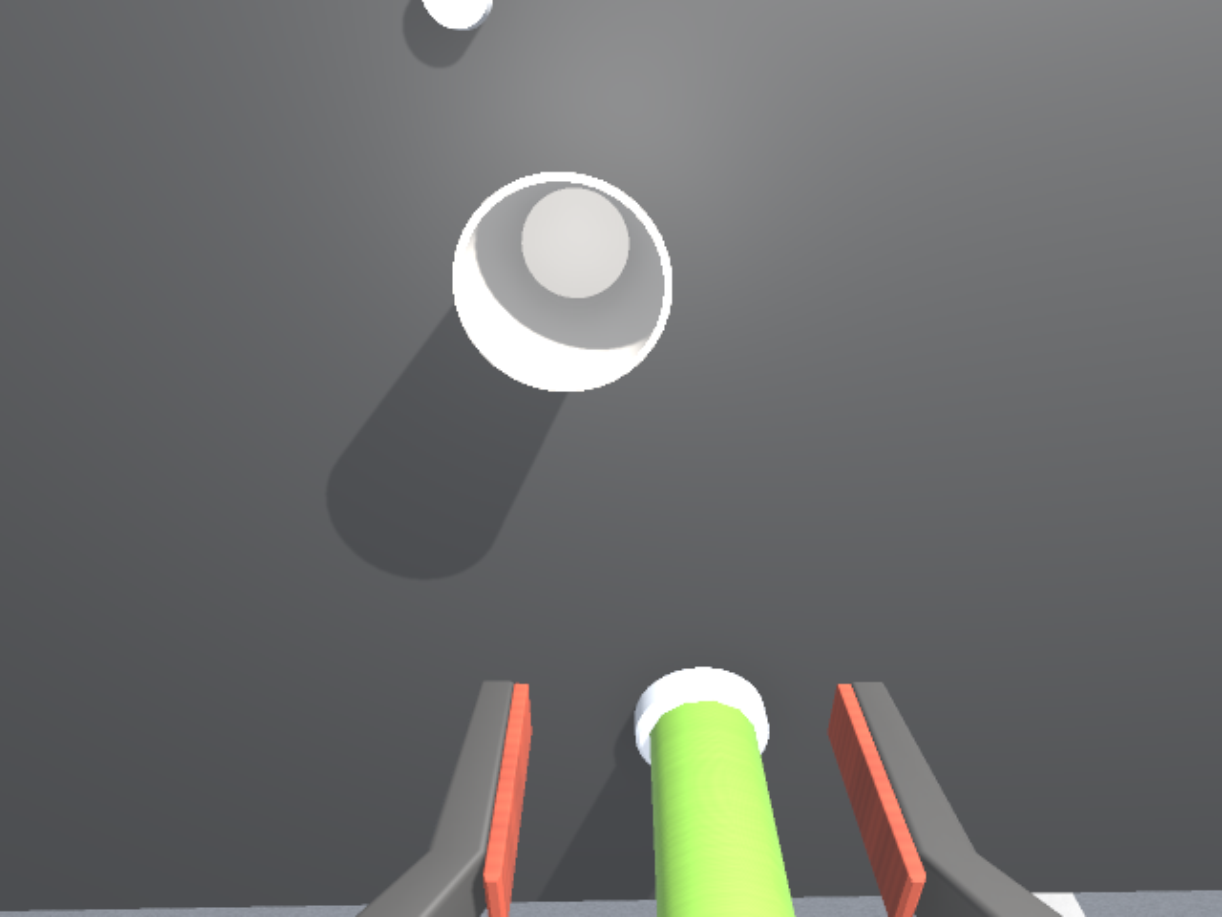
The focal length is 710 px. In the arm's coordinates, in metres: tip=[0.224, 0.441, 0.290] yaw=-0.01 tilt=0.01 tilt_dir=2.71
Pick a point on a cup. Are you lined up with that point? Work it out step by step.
Cup: at (562, 281)
Spot straight below the gripper: (641, 299)
Gap right in the picture: about -0.038 m
Gap up in the picture: about -0.005 m (measured in the arm's xy plane; from this camera angle, the point appears above the landing spot)
Picture right, in the arm's axes = (cos(yaw), sin(yaw)) = (cos(-0.01), sin(-0.01)) = (1.000, -0.010)
Picture up, in the arm's axes = (-sin(yaw), cos(yaw)) = (0.010, 1.000)
Move = gap right * picture right + gap up * picture up = -0.038 * (1.000, -0.010) + (-0.005) * (0.010, 1.000) = (-0.038, -0.005) m
Target = tip + move = (0.224, 0.441) + (-0.038, -0.005) = (0.186, 0.436) m
Length of the move = sqrt((-0.038)^2 + (-0.005)^2) = 0.038 m
Lined up (within 0.02 m)? 0.038 >= 0.02, so no
